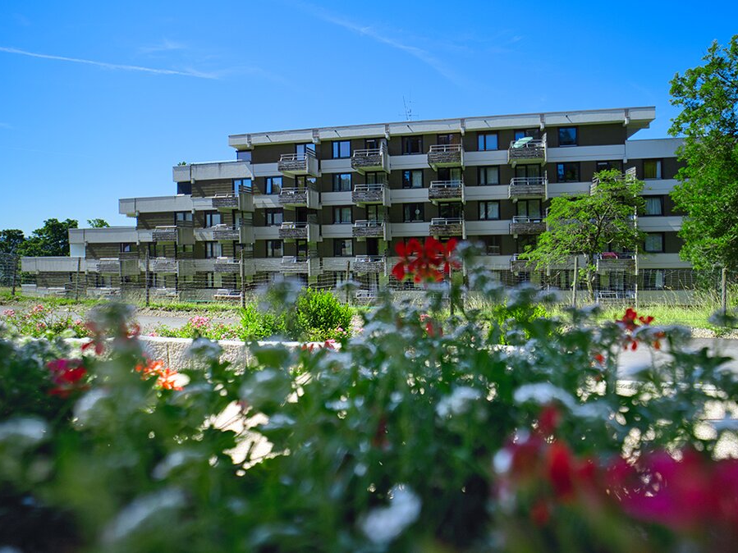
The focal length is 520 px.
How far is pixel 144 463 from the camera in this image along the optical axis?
1198mm

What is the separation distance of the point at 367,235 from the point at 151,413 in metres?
34.7

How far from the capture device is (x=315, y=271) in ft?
122

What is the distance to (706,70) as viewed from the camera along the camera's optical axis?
20868 millimetres

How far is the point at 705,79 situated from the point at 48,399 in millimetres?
25417

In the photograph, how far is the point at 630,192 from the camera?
2745cm

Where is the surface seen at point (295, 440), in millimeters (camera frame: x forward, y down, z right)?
(1234, 389, -174)

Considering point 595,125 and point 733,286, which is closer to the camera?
point 733,286

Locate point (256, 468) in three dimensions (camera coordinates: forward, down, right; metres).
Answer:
(1.39, 0.52, -0.30)

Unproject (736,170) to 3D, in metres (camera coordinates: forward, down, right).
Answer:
(20.58, -4.17, 14.40)

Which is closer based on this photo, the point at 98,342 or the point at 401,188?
the point at 98,342

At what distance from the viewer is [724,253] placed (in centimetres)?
1993

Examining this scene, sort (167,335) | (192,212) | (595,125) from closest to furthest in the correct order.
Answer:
(167,335) → (595,125) → (192,212)

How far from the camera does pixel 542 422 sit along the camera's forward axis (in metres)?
1.17

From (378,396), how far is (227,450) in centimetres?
43

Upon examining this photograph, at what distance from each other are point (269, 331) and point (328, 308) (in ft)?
5.80

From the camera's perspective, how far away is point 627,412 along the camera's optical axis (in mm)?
1426

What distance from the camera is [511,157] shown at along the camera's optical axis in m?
34.3

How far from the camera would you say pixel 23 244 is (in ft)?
200

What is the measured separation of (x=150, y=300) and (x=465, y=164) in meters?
22.9

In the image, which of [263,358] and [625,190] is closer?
[263,358]

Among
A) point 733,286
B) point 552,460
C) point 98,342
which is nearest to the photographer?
point 552,460

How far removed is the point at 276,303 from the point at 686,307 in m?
18.2
